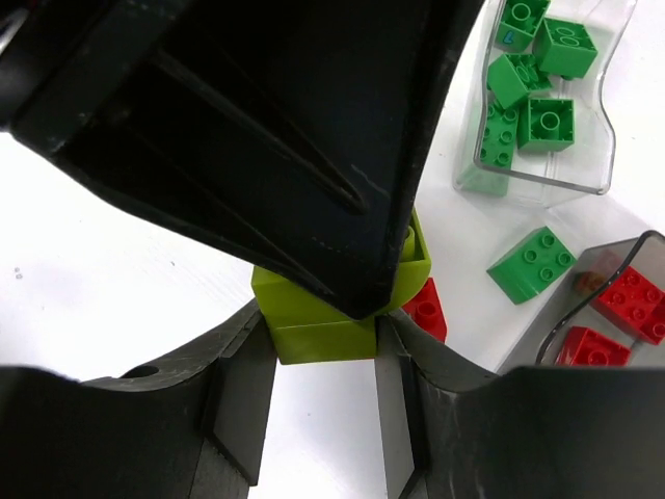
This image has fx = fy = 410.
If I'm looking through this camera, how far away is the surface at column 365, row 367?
288 mm.
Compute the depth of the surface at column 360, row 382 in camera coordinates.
287 mm.
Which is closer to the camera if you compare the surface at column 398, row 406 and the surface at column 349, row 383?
The surface at column 398, row 406.
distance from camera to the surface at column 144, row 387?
61 mm.
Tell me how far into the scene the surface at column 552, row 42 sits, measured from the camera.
271 mm.
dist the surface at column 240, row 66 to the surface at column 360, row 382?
257 mm.
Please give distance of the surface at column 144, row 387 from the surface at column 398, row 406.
44 mm.
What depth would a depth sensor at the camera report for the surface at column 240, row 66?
62 mm.
